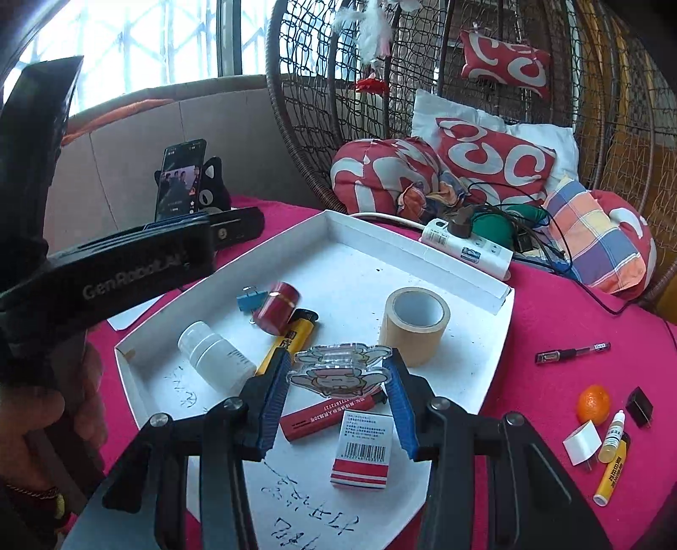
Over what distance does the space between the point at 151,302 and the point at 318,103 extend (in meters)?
0.520

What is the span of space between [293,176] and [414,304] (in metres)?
0.684

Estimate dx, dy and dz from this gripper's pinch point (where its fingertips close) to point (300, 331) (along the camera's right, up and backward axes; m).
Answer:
(-0.031, -0.002, -0.092)

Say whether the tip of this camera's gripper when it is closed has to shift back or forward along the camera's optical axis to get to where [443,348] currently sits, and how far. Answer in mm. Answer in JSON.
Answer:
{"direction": "forward", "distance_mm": 89}

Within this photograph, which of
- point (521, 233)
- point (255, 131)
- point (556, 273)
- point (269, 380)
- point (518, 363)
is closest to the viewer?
point (269, 380)

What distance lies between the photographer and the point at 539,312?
241 millimetres

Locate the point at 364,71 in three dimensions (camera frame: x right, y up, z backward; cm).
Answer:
(7.1, 52.2, -47.4)

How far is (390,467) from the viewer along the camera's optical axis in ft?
0.475

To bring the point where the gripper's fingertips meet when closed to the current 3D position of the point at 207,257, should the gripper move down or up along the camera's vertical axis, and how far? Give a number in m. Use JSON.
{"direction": "up", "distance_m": 0.046}

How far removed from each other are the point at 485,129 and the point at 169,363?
869mm

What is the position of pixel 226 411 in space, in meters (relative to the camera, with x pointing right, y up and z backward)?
(-0.036, -0.041, -0.072)

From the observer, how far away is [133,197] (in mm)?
351

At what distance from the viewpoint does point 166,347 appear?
21.3 centimetres

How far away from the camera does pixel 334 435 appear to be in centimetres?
16.4

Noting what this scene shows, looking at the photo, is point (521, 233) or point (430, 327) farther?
point (521, 233)

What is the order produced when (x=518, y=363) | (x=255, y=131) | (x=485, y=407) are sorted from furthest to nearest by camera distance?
(x=255, y=131)
(x=518, y=363)
(x=485, y=407)

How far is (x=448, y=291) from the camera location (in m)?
0.270

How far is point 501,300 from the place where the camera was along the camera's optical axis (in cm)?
23.0

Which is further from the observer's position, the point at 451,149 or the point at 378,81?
the point at 451,149

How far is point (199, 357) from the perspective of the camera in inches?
6.77

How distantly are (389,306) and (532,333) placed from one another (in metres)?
0.178

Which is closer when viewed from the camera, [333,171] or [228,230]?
[228,230]

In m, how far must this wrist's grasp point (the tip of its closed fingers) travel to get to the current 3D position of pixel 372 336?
0.108

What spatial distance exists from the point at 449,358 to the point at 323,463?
0.451ft

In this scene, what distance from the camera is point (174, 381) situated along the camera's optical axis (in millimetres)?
191

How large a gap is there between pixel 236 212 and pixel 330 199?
0.314m

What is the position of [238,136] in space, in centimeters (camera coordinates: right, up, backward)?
(-23.4, 35.7, -52.0)
